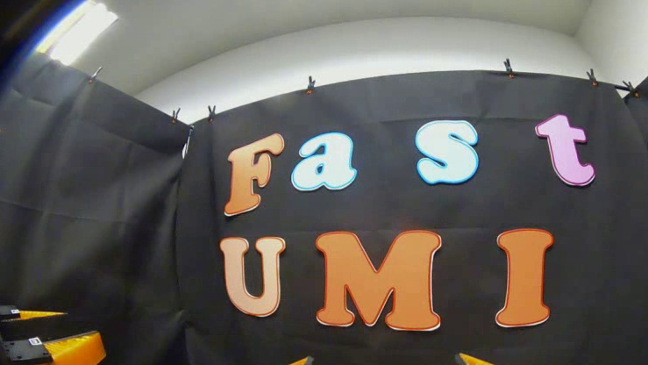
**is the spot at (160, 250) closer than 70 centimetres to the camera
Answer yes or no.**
No.

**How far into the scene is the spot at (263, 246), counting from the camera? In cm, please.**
86.7 centimetres.

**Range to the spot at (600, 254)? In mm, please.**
462 millimetres.

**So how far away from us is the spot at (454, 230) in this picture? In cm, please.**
66.3 centimetres.

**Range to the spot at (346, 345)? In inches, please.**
25.9 inches.

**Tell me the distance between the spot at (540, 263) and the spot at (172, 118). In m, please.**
1.596 metres.

